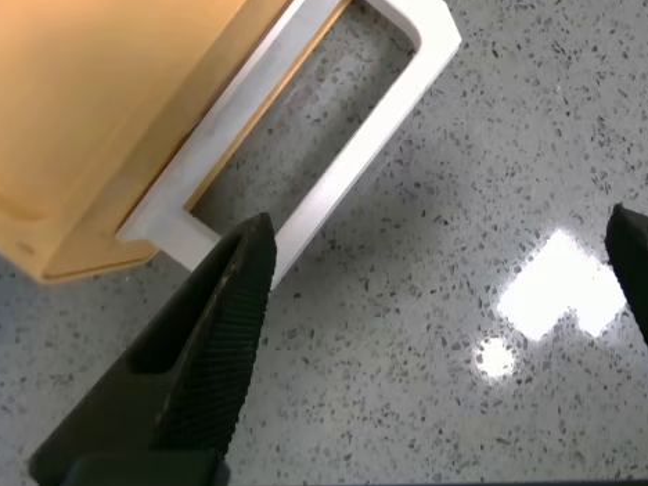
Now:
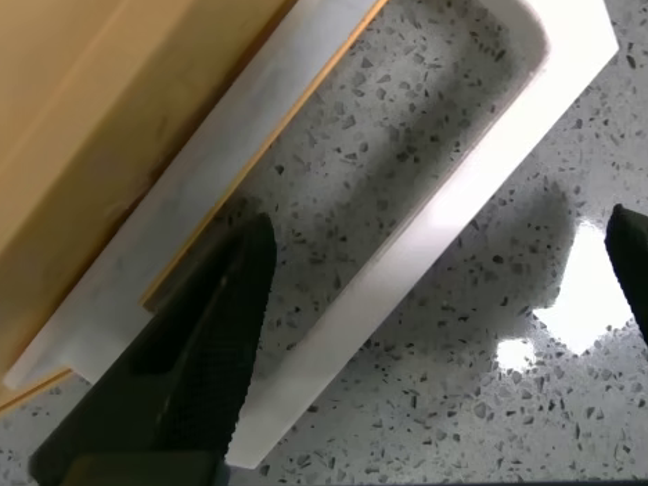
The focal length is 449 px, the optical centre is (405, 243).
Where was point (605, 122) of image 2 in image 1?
[481, 92]
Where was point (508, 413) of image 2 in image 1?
[432, 291]
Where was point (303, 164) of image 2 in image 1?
[285, 126]
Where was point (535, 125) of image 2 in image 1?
[417, 84]
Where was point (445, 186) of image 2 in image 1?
[368, 121]
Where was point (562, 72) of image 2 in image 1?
[430, 54]
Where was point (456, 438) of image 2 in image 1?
[397, 311]
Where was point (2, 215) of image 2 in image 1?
[139, 120]
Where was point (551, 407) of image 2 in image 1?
[461, 286]
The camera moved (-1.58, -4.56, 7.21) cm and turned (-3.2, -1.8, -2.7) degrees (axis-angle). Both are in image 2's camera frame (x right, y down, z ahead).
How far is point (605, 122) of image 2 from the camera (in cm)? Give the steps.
Match in image 1: (481, 92)
Lens distortion: small
With the camera's turn undone = (481, 92) rotated by (3.2, 1.8, 2.7) degrees = (505, 67)
Disparity in x = 505 - 605 = -100 px
Pixels from centre = 505 - 405 = 100 px
Depth = (focal length · move right - pixels from centre · move ahead) / disparity = (449 · (-1.58) - 100 · 7.21) / (-100) = (-709.42 - 721) / (-100) = -1430.42 / (-100) = 14.3 cm
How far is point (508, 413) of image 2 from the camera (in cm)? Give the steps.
Match in image 1: (432, 291)
Lens distortion: small
With the camera's turn undone = (432, 291) rotated by (3.2, 1.8, 2.7) degrees = (444, 267)
Disparity in y = 267 - 413 = -146 px
Pixels from centre = 267 - 243 = 24 px
Depth = (focal length · move down - pixels from centre · move ahead) / disparity = (449 · (-4.56) - 24 · 7.21) / (-146) = (-2047.44 - 173.04) / (-146) = -2220.48 / (-146) = 15.2 cm
